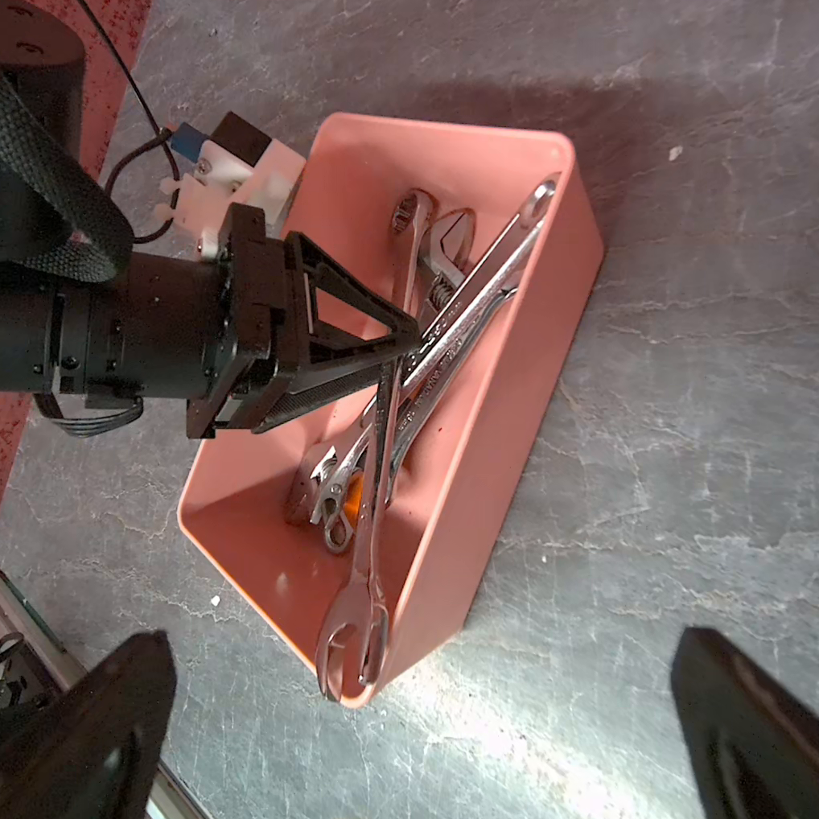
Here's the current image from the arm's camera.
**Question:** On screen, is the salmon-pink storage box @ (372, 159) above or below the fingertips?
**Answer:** The salmon-pink storage box @ (372, 159) appears above the fingertips in the image.

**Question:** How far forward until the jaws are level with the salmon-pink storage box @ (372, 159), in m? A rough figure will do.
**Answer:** That'd be 0.27 metres.

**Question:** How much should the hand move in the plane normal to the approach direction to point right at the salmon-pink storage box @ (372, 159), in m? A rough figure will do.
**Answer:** It's 0.03 metres to the left and 0.04 metres up.

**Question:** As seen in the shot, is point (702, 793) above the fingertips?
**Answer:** No.

